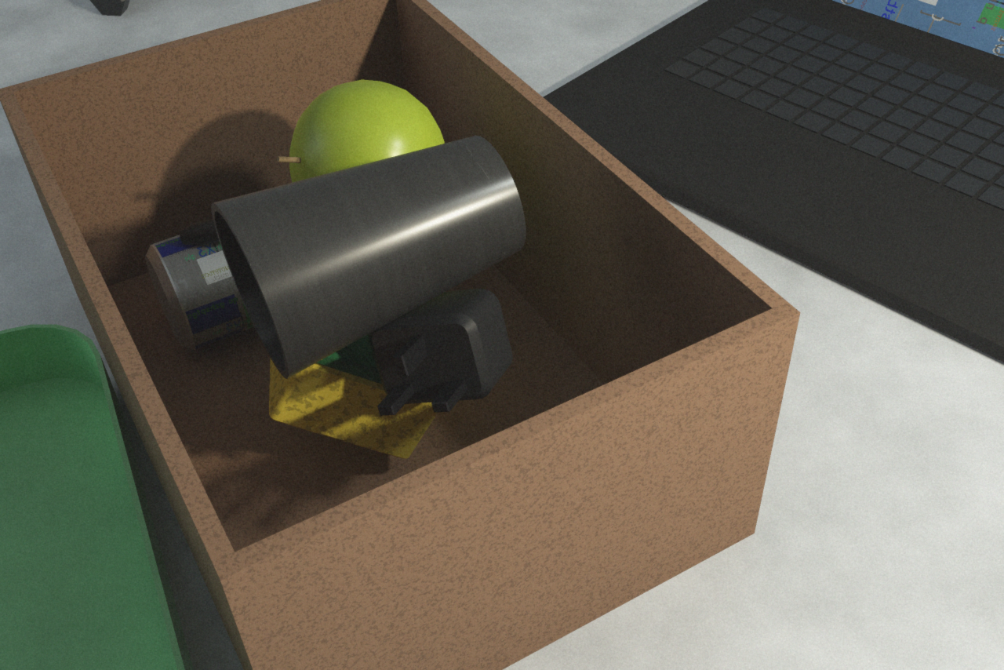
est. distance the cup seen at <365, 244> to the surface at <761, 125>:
0.350 m.
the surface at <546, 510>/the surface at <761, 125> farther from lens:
The surface at <761, 125>.
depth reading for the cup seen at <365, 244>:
0.363 m.
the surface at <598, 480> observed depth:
0.355 m.
